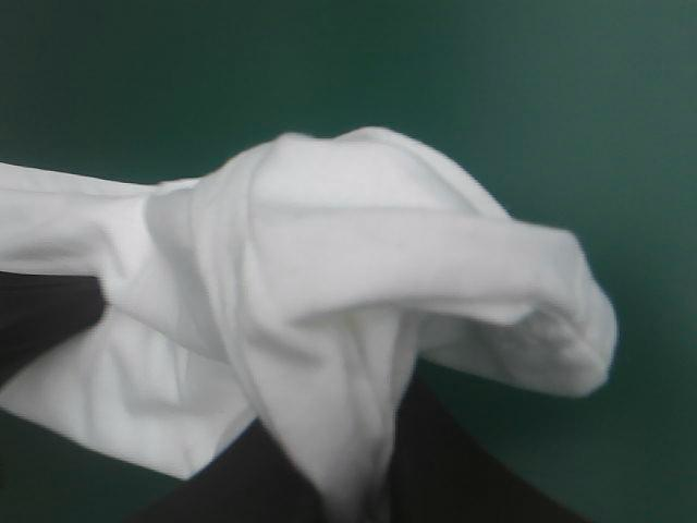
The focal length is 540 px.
**If I'm looking through this camera, how far away is point (548, 485)? Report lengths in inches. Tell me briefly.**
7.6 in from the camera.

**Point (463, 393): how much farther than point (410, 402)? Report lengths in inches. Tell me briefly.**
Estimated 4.5 in.

**What is the depth separation between point (442, 462) and point (598, 255), the farther of the two? Report lengths in inches. Tell me briefly.**
About 4.4 in.

**Tell me the distance from the viewpoint to point (679, 230). Report lengths in inches. Tell me briefly.**
That's 6.9 in.

**If I'm looking through this camera, how far away is point (416, 118)? Report lengths in inches. Tell me briefly.**
It's roughly 8.4 in from the lens.

**how far point (416, 118) from point (410, 402)
Report lengths in inches. Tell me briefly.**
Approximately 5.7 in.

**Distance from point (598, 255) to point (442, 462)? Report lengths in inches. Tell me briefly.**
Best guess: 5.4 in.

